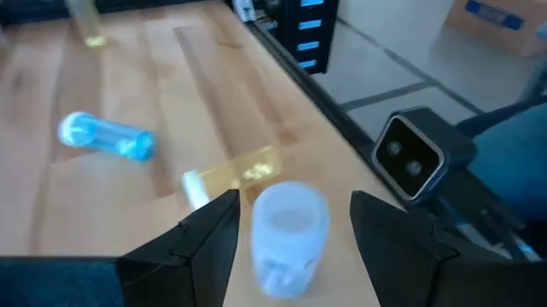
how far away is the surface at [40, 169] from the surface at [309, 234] 21.2 centimeters
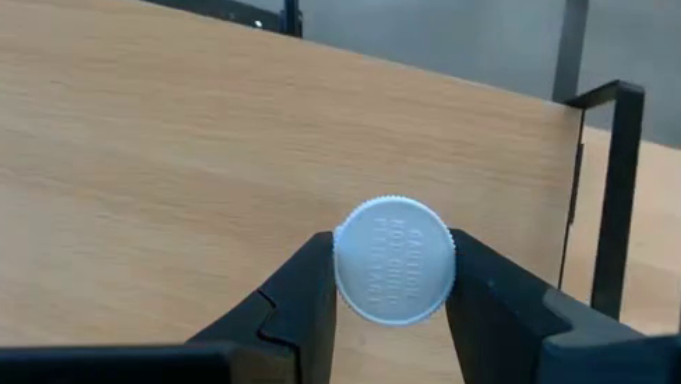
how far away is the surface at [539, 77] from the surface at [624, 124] 122.0 centimeters
